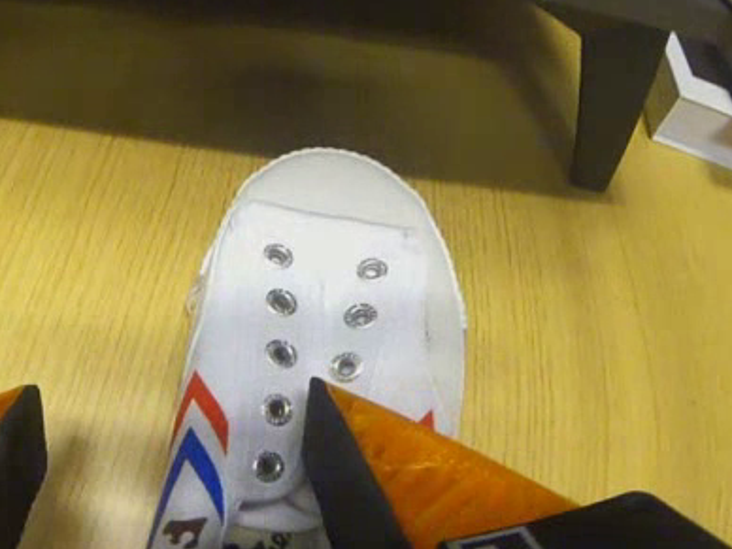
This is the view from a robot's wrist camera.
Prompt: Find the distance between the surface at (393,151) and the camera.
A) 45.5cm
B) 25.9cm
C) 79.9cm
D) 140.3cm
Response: B) 25.9cm

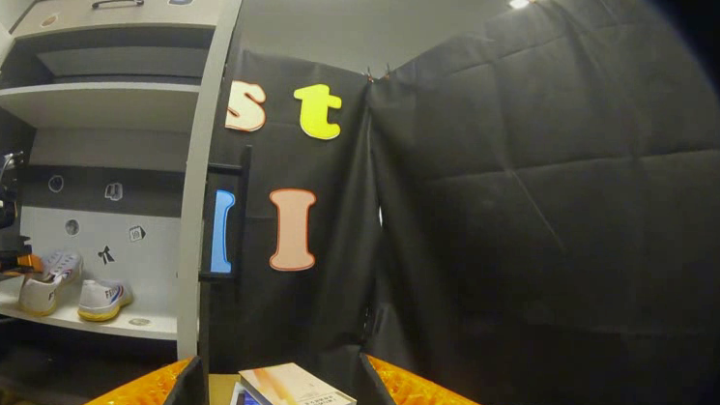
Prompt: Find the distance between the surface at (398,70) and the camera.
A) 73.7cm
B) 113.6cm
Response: B) 113.6cm

